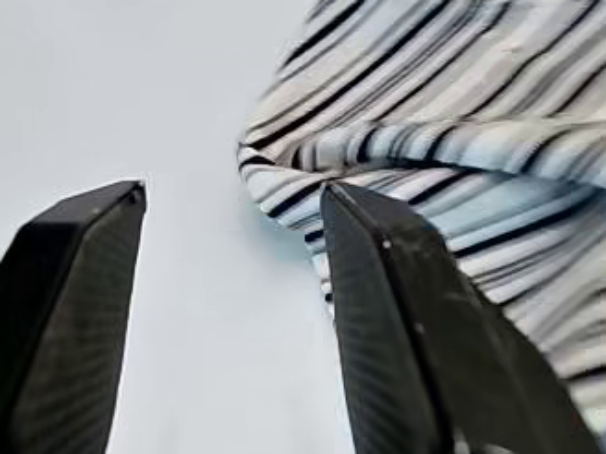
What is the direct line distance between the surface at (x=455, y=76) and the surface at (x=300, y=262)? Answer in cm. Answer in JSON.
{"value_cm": 7.6}
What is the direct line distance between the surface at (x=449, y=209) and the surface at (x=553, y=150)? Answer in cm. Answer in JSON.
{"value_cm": 2.8}
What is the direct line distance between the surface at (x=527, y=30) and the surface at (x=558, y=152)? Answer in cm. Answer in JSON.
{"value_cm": 5.5}
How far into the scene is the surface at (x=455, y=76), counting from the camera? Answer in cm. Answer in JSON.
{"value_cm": 17.6}
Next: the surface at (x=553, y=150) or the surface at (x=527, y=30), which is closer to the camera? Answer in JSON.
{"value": "surface at (x=553, y=150)"}
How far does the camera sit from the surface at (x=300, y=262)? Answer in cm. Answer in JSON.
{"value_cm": 16.6}
